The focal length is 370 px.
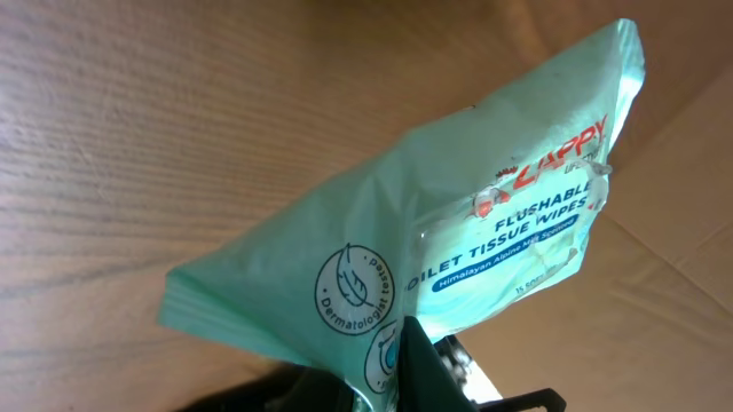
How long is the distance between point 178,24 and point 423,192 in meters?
0.097

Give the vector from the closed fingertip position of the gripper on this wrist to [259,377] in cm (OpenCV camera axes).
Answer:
(-11.3, 14.4, 29.0)

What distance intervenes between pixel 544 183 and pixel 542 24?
0.574 ft

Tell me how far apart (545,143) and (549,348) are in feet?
2.459

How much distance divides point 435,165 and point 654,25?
345 millimetres

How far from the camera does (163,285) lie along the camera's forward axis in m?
0.200

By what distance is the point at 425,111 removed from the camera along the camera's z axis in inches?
8.59

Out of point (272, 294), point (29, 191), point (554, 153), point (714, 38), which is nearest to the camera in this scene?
point (272, 294)

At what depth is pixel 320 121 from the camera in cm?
17.8

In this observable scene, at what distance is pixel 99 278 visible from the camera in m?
0.172

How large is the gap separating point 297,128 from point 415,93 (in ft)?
0.227

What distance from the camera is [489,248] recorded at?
0.301 ft

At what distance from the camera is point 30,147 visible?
117 millimetres

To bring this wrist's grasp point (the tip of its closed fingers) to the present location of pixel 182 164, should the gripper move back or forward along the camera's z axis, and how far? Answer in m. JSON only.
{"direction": "forward", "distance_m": 0.058}

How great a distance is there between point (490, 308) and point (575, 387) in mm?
736

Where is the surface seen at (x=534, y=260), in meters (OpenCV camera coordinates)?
(0.047, 0.015, 0.105)

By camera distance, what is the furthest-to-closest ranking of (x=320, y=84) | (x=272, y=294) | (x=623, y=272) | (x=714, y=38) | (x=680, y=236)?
(x=623, y=272)
(x=680, y=236)
(x=714, y=38)
(x=320, y=84)
(x=272, y=294)

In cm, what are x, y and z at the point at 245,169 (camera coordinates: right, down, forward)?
(-5.8, -1.7, 17.4)

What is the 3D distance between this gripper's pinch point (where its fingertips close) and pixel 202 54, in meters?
0.107

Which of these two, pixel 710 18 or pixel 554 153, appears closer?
pixel 554 153

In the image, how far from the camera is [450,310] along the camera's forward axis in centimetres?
9.6

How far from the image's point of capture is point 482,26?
19.2 cm

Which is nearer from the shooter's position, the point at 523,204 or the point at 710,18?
the point at 523,204

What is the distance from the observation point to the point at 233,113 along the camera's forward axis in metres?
0.150

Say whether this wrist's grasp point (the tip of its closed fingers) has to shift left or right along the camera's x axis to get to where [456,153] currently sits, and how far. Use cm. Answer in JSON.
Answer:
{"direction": "right", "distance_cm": 2.1}

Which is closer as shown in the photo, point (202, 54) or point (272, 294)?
point (272, 294)

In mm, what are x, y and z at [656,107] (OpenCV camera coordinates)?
(388, -134, 497)
